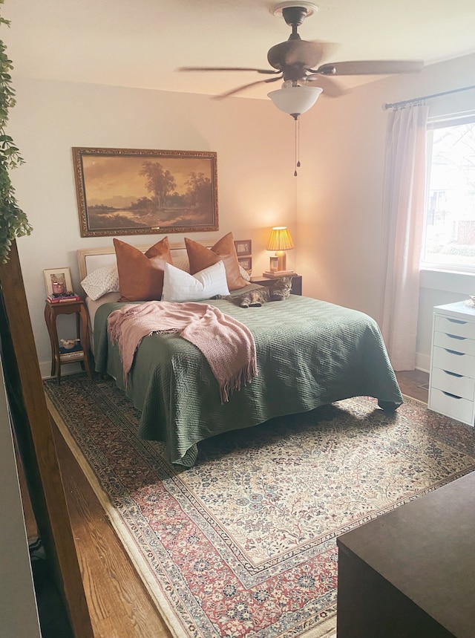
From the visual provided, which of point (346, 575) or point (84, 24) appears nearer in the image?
point (346, 575)

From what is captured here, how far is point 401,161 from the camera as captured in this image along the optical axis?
3977 millimetres

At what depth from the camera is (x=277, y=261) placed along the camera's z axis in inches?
202

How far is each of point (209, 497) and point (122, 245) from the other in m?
2.44

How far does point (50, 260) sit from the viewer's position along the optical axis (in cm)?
416

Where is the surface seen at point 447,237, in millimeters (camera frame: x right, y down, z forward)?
(1779, -690, 3955)

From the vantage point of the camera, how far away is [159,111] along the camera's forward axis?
4414mm

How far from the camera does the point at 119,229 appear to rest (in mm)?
4426

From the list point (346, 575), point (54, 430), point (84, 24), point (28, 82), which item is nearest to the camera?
point (346, 575)

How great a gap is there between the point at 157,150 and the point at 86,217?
945 millimetres

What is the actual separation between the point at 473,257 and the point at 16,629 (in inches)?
152

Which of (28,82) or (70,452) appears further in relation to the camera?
(28,82)

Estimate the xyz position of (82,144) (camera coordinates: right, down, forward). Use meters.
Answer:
(-1.37, -1.54, 4.13)

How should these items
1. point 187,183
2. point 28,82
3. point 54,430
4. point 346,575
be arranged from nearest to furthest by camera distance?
point 346,575, point 54,430, point 28,82, point 187,183

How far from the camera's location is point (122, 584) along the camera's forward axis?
189cm

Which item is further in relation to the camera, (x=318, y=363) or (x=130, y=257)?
(x=130, y=257)

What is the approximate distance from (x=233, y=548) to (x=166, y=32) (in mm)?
2877

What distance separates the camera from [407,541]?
1.05 m

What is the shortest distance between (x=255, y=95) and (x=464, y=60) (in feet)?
6.53

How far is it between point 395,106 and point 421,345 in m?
2.09

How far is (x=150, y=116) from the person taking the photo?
4379 millimetres

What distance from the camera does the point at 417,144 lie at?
386 centimetres

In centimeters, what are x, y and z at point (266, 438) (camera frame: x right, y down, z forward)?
(18, 77, 302)
